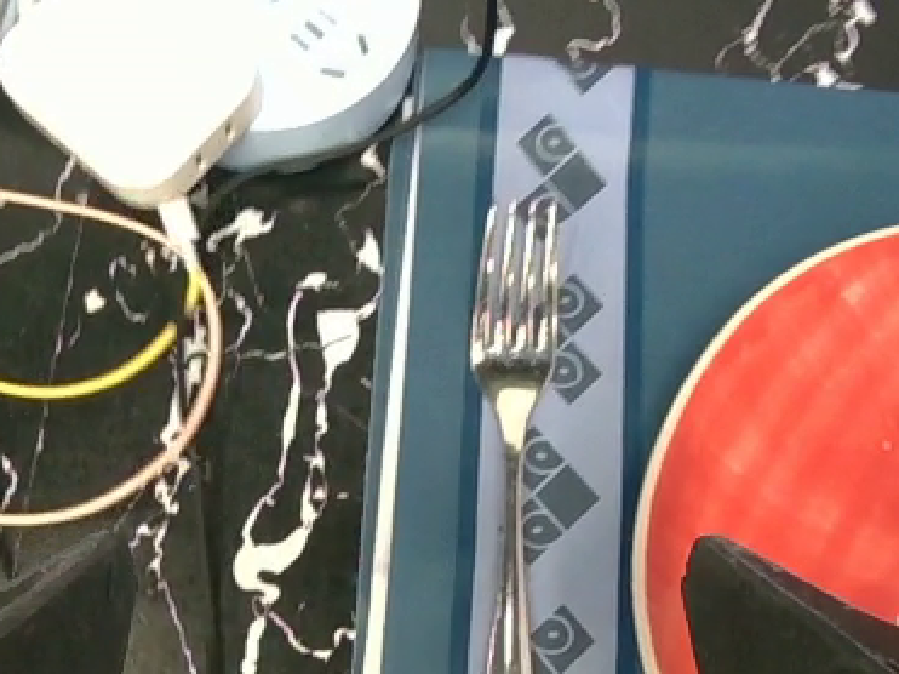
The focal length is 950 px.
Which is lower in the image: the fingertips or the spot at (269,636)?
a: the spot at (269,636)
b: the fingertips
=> a
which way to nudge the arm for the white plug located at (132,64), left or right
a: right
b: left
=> b
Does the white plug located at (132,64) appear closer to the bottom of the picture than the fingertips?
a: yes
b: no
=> b
